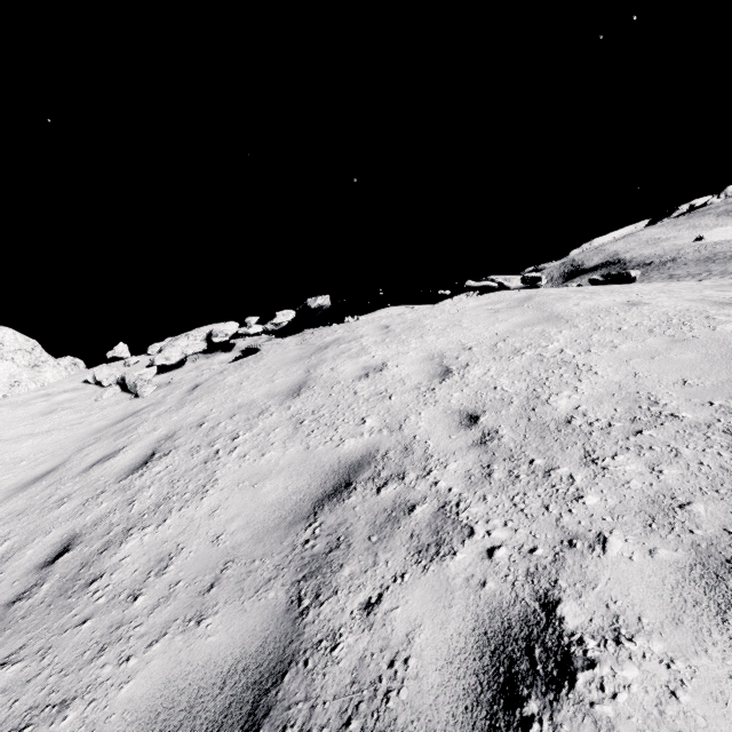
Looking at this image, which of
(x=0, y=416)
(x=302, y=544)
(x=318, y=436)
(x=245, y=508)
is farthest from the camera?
(x=0, y=416)

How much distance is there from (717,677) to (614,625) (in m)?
0.30

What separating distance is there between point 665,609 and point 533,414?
2.00 m

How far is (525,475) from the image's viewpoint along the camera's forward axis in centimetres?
255

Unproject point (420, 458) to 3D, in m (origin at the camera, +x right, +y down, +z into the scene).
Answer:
(0.48, 0.81, 3.20)

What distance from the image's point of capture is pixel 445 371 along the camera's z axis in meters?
4.91

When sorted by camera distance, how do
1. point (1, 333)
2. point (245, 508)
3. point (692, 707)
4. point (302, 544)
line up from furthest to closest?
point (1, 333) > point (245, 508) > point (302, 544) > point (692, 707)

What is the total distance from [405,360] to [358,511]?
311 centimetres

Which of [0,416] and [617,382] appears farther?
[0,416]

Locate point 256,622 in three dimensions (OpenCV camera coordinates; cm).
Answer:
(-60, 142, 202)

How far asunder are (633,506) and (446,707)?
141 cm

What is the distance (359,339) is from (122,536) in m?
4.79

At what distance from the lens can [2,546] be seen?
391cm

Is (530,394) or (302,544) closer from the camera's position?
(302,544)

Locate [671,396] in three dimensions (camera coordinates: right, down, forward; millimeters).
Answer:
(2501, 248, 2992)

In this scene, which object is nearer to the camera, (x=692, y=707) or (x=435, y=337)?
(x=692, y=707)

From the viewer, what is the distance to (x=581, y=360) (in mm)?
4066

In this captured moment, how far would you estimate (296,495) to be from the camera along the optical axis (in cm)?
319

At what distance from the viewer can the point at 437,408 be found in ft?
13.1

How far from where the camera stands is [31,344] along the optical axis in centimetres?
1083

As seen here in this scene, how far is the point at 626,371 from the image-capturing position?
3578 millimetres

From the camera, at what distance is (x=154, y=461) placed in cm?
471

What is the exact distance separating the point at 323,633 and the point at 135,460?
13.9 feet
